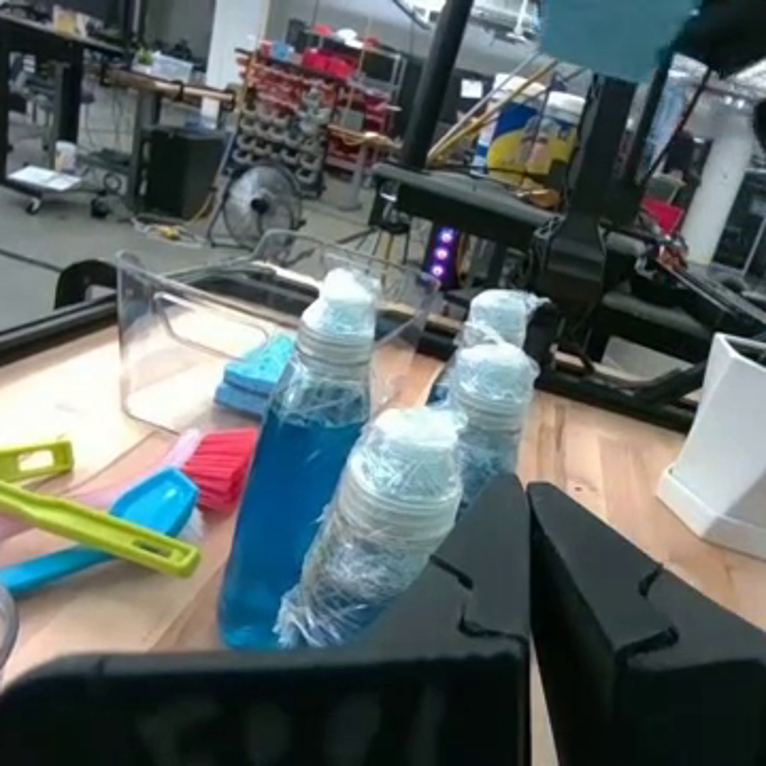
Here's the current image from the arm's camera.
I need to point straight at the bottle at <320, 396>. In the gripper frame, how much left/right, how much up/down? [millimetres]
Go 73 millimetres left and 45 millimetres down.

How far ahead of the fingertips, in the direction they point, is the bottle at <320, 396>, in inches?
6.7 inches in the pointing direction.

